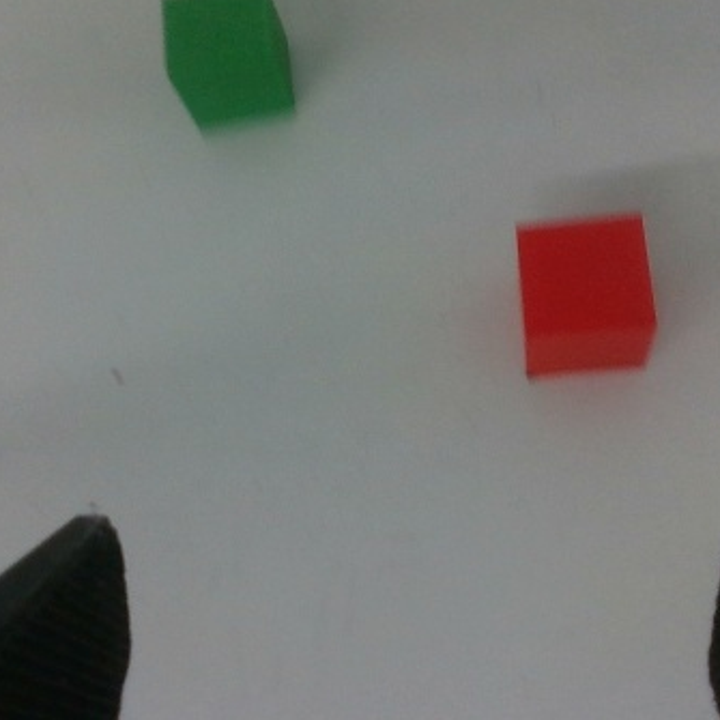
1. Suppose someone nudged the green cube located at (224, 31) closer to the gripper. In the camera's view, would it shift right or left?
right
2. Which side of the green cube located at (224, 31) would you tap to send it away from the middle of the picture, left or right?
right
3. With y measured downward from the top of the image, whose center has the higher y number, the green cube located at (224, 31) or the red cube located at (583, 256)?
the red cube
